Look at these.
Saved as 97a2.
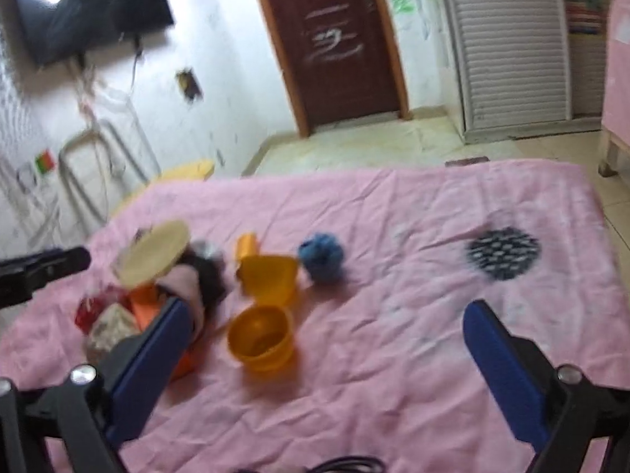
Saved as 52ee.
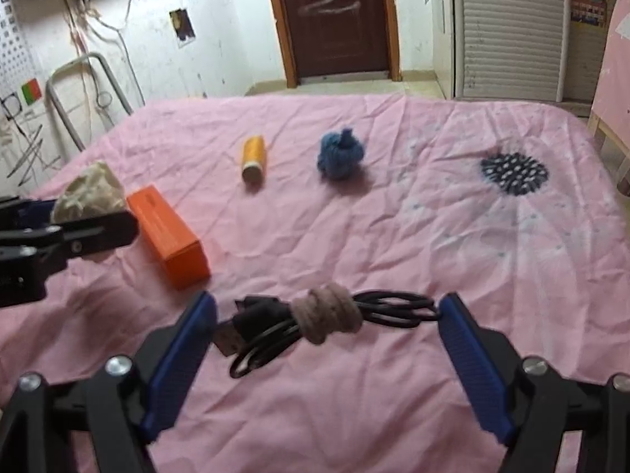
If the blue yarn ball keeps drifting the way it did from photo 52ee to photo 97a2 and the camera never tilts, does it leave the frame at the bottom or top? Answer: bottom
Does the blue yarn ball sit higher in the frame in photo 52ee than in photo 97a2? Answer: yes
